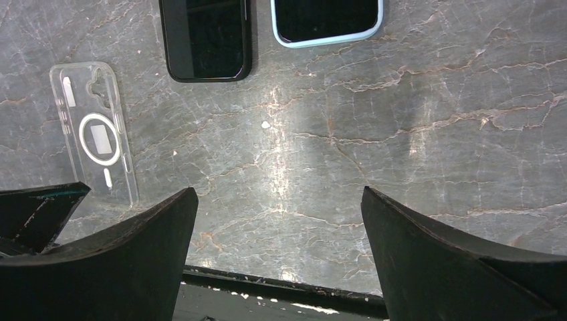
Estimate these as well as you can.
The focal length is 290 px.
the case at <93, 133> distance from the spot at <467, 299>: 0.342 m
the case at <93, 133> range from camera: 0.301 m
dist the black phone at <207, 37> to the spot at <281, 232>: 0.177 m
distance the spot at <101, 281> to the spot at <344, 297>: 0.240 m
